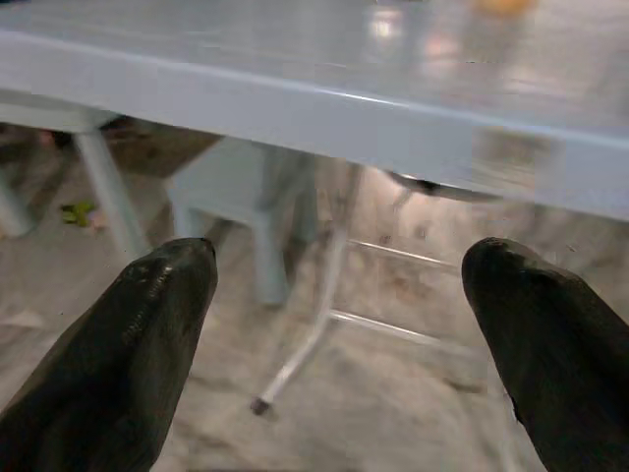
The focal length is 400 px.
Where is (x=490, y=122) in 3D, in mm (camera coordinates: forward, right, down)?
(192, 83, -54)

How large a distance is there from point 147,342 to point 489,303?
7.1 cm

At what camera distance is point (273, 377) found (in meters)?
0.908

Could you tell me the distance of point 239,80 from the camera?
0.221m

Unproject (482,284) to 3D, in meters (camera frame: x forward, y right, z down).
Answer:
(0.094, 0.039, 0.012)

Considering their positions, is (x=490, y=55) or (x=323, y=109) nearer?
(x=323, y=109)

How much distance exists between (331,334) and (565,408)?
94.4cm

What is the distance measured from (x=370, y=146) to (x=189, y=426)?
824 mm

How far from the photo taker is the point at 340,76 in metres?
0.225

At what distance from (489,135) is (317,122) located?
87mm

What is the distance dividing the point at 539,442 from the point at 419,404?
88.0cm

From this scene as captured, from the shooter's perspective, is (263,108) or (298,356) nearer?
(263,108)

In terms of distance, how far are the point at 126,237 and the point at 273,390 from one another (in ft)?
1.648

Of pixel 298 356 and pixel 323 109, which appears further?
pixel 298 356

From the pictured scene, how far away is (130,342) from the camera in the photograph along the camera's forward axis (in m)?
0.060

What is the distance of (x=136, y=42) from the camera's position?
25.8 centimetres

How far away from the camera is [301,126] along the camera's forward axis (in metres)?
0.222

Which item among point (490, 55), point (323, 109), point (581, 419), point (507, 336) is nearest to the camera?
point (581, 419)

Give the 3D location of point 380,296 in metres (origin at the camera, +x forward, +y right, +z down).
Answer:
(1.067, 0.170, 0.161)

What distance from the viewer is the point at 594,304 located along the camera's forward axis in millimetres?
67

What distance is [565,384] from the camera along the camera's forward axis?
0.212 feet

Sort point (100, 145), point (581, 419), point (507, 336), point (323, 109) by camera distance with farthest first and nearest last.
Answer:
point (100, 145)
point (323, 109)
point (507, 336)
point (581, 419)

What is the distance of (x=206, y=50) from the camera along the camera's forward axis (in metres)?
0.249
